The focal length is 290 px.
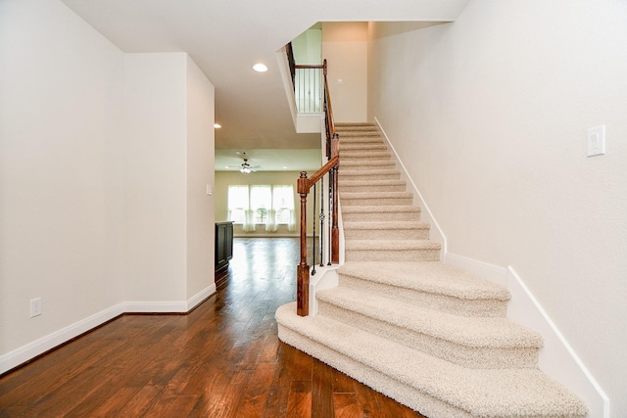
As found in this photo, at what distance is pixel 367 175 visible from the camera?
379 centimetres

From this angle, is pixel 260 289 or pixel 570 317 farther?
pixel 260 289

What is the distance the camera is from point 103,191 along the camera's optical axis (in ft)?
8.59

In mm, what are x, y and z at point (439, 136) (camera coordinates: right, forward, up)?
(1187, 2744, 684)

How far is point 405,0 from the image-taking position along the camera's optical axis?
222 centimetres

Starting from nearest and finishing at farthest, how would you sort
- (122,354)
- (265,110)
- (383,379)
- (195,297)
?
(383,379)
(122,354)
(195,297)
(265,110)

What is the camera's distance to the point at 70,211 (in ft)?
7.44

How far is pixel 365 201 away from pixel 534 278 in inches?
75.5

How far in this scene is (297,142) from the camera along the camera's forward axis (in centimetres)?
637

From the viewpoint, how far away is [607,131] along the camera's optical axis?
47.8 inches

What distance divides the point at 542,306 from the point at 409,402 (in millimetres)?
871

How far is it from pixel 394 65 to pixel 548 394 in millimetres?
4203

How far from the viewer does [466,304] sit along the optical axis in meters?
1.77

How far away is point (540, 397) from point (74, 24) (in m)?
3.85

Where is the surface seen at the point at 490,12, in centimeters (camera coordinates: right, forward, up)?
(123, 202, 137)

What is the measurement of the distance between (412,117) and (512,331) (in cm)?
255

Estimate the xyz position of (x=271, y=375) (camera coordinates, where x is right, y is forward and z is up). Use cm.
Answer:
(-25, 175, -100)

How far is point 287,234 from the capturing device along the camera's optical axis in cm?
1153

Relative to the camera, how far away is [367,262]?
2.52 meters

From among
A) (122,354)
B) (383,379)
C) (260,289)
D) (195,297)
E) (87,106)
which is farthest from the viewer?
(260,289)

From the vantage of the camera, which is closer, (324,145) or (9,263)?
(9,263)

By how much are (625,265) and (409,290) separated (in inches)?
42.1

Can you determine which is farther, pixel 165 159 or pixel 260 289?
pixel 260 289
